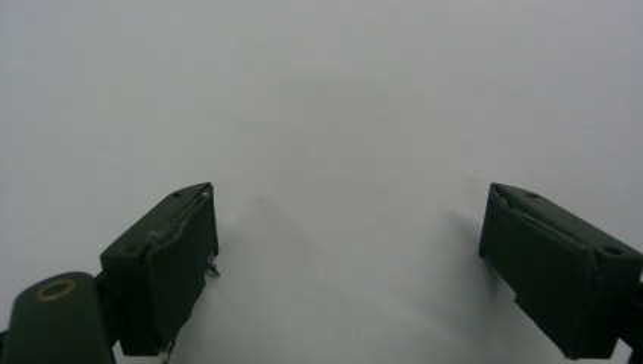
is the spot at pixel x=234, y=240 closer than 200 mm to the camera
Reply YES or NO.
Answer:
YES
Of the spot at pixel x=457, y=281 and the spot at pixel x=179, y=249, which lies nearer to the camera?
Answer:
the spot at pixel x=179, y=249
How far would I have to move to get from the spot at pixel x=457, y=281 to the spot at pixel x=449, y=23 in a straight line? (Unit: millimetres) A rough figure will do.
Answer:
122 mm
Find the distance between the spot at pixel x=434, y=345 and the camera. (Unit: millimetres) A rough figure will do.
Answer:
96 mm
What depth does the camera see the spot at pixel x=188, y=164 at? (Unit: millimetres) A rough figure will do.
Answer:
121 mm
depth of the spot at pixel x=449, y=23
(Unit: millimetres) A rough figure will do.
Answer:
158 mm
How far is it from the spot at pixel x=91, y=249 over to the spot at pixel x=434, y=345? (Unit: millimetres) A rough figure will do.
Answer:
111 mm
